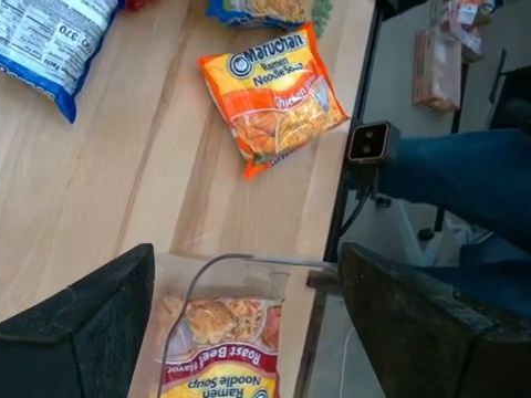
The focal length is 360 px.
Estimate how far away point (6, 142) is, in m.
0.250
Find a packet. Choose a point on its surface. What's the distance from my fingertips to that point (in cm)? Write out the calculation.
Where the fingertips would meet: pixel (249, 265), depth ≈ 11.0 cm
Packet: pixel (269, 82), depth ≈ 32.5 cm
Forward = object depth - fingertip depth = 32.5 - 11.0 = 21.5 cm
Right of the fingertips ≈ 3.8 cm
Down from the fingertips ≈ -12.8 cm
Total distance = √(forward² + right² + down²) = √(21.5² + 3.8² + (-12.8)²) = 25.3 cm
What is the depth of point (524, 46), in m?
2.473
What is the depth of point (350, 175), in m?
0.414
